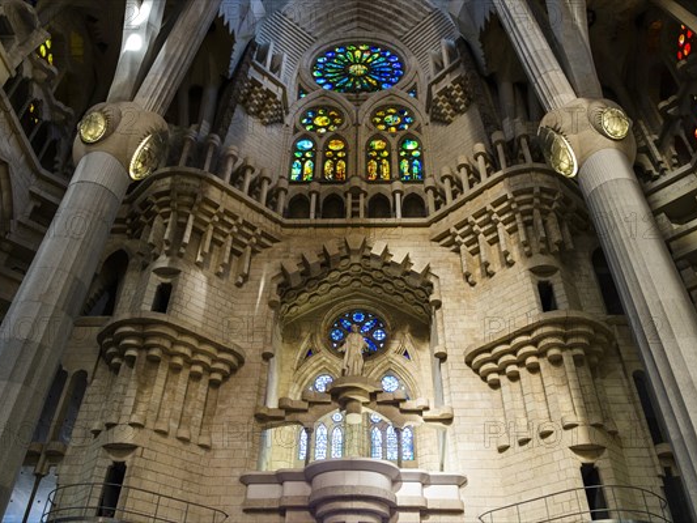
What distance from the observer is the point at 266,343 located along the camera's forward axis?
13.3 metres

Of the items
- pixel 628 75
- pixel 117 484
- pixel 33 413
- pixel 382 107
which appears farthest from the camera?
pixel 382 107

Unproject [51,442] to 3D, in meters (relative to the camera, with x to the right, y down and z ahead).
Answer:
(-5.40, 3.30, 11.24)

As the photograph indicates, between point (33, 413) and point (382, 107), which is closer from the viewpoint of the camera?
point (33, 413)

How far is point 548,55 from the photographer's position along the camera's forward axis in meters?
12.0

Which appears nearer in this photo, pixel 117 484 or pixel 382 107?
pixel 117 484

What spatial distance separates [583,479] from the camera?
35.0 ft

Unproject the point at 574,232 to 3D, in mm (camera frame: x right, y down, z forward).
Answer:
(5101, -663, 13882)

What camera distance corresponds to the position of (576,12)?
12.6m

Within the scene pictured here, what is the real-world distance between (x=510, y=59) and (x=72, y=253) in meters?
12.9

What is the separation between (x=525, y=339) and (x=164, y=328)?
6899 millimetres

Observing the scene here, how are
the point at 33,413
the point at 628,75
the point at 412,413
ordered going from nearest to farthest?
the point at 33,413 < the point at 412,413 < the point at 628,75

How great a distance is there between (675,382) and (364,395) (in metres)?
5.90

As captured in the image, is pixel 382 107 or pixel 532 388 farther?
pixel 382 107

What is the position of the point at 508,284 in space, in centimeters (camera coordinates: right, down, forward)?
(337, 48, 1302)

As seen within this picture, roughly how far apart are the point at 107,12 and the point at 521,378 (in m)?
13.4

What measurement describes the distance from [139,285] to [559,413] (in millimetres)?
8763

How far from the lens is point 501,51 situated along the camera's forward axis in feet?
56.6

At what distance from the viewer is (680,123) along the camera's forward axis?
14218mm

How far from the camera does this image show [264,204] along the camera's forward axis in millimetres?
15304

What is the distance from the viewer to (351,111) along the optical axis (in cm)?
1966

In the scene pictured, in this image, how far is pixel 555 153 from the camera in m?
10.7

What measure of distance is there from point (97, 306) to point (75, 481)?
499 cm
